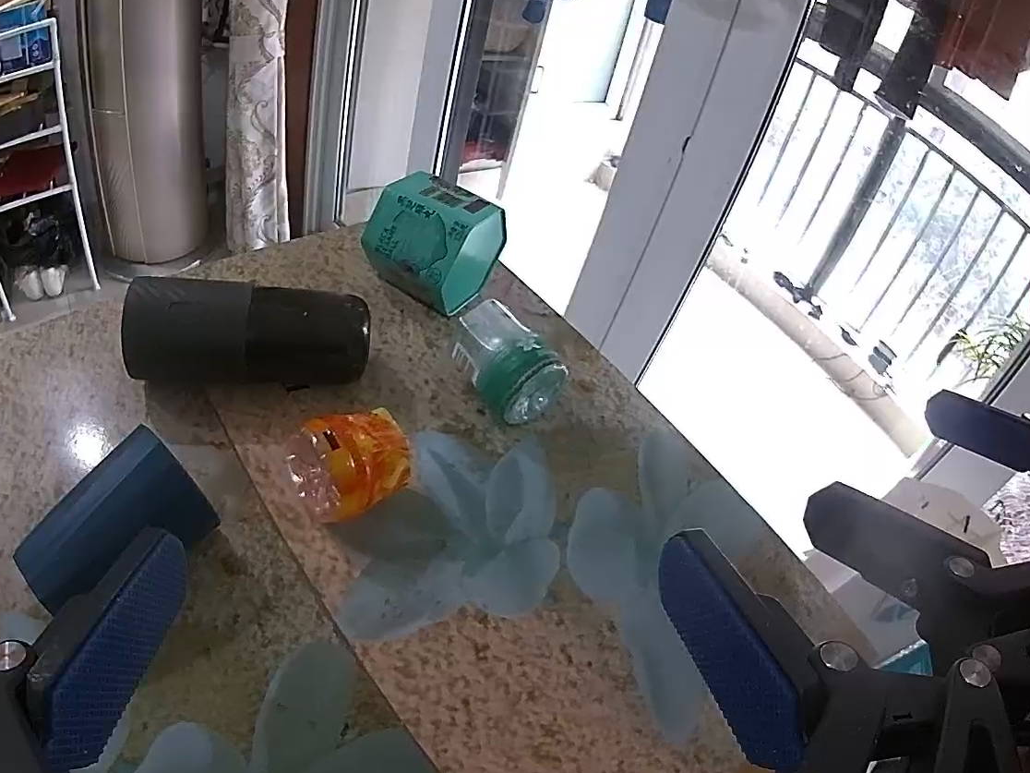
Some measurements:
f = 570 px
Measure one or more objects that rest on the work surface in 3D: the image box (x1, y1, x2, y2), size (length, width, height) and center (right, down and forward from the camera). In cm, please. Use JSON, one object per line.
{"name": "orange plastic bottle", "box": [287, 408, 412, 523], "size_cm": [6.5, 5.3, 6.6], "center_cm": [-9.7, 5.6, 32.6]}
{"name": "black cylindrical bottle", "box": [122, 277, 370, 386], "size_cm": [17.0, 4.8, 7.9], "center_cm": [-18.6, -2.5, 36.0]}
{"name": "clear jar with green lid", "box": [452, 299, 569, 425], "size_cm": [8.7, 5.0, 6.4], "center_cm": [-1.4, -1.0, 42.3]}

